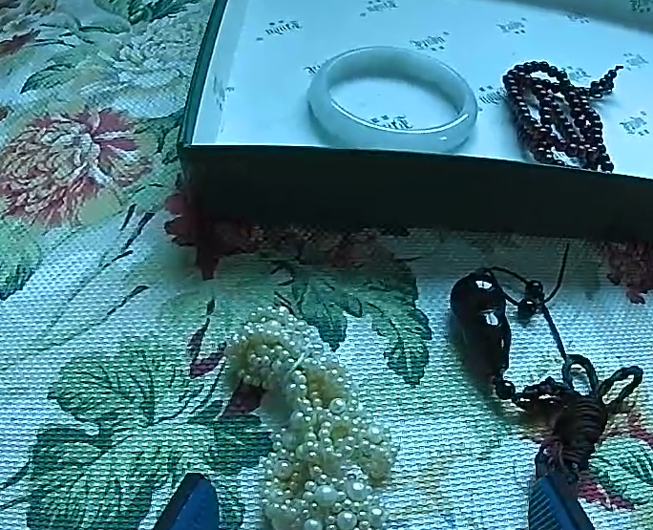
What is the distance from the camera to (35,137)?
0.23 metres

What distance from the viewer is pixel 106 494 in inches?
5.59

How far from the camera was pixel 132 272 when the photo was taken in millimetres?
186

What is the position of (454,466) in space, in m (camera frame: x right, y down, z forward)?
(0.035, 0.055, 0.152)

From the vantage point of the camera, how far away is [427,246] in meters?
0.20

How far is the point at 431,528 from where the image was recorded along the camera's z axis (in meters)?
0.14

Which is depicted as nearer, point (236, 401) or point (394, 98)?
point (236, 401)

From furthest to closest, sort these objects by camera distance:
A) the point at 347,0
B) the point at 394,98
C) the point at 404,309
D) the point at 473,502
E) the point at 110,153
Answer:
the point at 347,0, the point at 394,98, the point at 110,153, the point at 404,309, the point at 473,502

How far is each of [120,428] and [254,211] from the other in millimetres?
82

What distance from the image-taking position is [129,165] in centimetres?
21.7

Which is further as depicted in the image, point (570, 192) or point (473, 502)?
point (570, 192)

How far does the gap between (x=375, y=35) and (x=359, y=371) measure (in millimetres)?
183

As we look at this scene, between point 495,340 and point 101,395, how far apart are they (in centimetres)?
11.6

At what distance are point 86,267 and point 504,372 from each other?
0.457 feet

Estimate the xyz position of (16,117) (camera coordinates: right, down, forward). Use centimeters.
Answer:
(-14.1, -7.0, 23.6)

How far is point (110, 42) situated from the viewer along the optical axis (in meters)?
0.27

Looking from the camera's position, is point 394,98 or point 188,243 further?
point 394,98

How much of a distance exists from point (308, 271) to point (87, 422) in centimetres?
8.3

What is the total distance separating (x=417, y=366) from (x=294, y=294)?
4.4cm

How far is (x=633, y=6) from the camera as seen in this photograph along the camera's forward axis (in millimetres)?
325

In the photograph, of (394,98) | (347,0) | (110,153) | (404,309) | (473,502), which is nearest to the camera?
(473,502)

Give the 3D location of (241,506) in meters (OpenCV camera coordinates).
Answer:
(-0.023, 0.062, 0.142)

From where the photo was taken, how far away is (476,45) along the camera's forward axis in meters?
0.28
